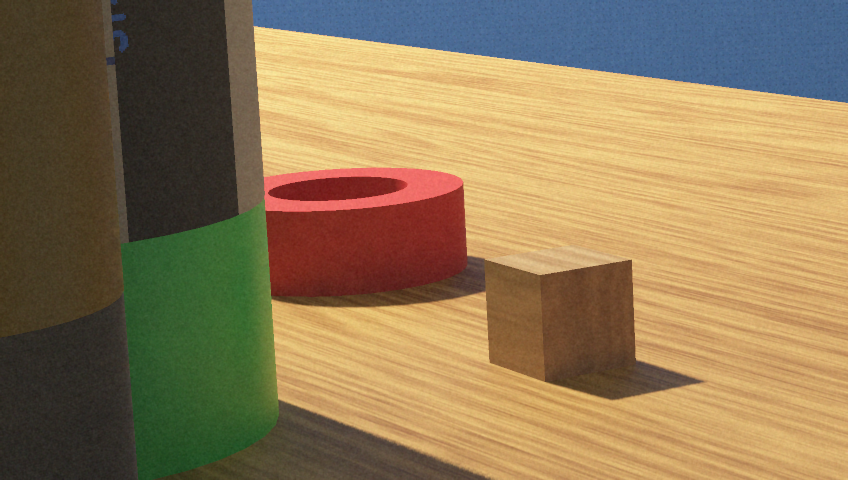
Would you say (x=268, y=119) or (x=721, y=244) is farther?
(x=268, y=119)

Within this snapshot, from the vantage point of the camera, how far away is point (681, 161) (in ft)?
2.327

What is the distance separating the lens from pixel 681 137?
29.63 inches

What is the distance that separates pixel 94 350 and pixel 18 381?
14mm

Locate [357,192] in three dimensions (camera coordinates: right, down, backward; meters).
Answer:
(-0.016, -0.011, -0.596)

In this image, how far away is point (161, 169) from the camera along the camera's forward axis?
413 millimetres

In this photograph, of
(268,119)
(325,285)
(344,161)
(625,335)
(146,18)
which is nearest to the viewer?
(146,18)

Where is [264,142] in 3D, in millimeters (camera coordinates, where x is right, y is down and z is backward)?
(-49, -30, -789)

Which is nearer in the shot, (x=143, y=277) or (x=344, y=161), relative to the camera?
(x=143, y=277)

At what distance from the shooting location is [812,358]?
47.6 cm

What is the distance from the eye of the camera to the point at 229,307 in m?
0.429

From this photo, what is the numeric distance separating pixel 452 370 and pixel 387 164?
255mm

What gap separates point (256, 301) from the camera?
438mm

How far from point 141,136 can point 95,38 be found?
0.172 ft

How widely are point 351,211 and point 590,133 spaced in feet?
0.754

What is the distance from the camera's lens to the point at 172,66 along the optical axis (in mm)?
413

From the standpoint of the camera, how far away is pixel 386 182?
1.940 feet

